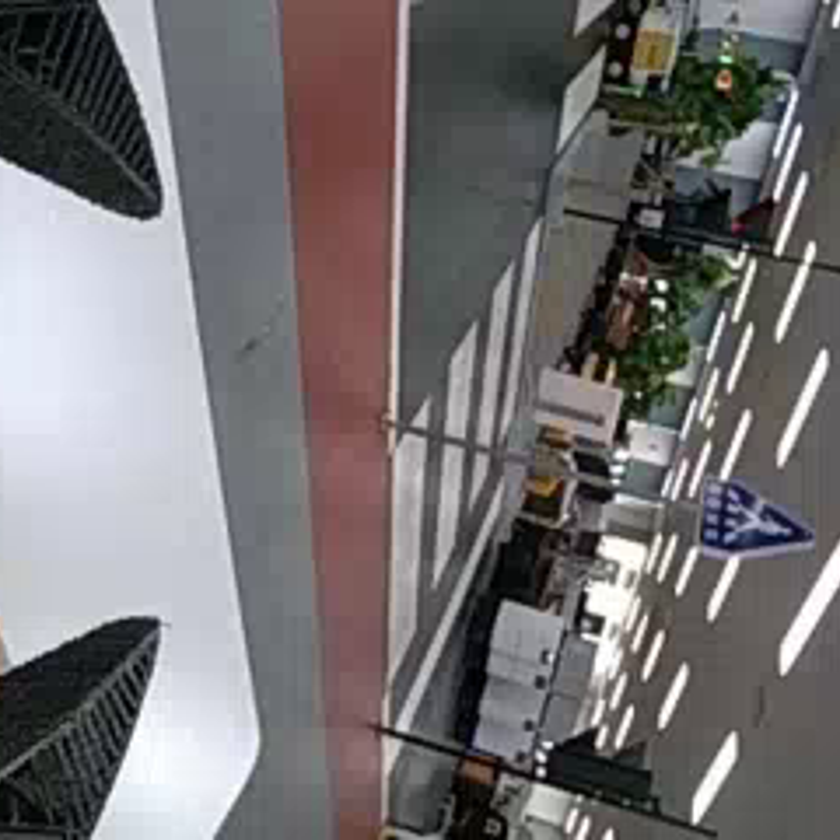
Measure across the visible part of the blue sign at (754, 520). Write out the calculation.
Actual size ≈ 45.3 cm
Endpoints: (701, 516), (806, 525)
Size in pixels = √((806 - 701)² + (525 - 516)²) = 105 px
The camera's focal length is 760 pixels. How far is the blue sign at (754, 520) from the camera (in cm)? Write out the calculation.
Depth = focal length · actual size / size in pixels = 760 · 45.3 / 105 = 327.9 cm
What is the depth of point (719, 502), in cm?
338.3
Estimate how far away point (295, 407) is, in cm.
278.6
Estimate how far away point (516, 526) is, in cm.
968.3
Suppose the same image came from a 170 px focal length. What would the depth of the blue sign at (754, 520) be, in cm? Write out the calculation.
Depth = focal length · actual size / size in pixels = 170 · 45.3 / 105 = 73.3 cm
